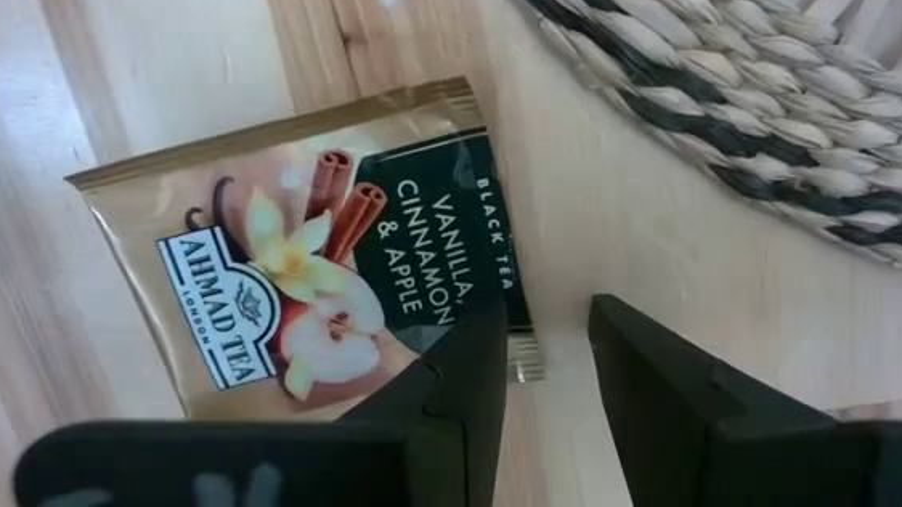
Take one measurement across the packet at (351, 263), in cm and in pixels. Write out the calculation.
Actual size ≈ 7.1 cm
Edge pixels: (146, 316), (507, 223)
Size in pixels = √((507 − 146)² + (316 − 223)²) = 373 px
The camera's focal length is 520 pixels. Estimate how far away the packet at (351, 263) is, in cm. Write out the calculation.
Depth = focal length × actual size / size in pixels = 520 × 7.1 / 373 = 9.9 cm
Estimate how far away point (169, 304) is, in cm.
9.7
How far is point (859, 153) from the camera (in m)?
0.09
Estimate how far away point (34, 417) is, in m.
0.11
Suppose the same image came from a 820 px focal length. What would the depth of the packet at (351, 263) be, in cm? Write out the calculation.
Depth = focal length × actual size / size in pixels = 820 × 7.1 / 373 = 15.6 cm
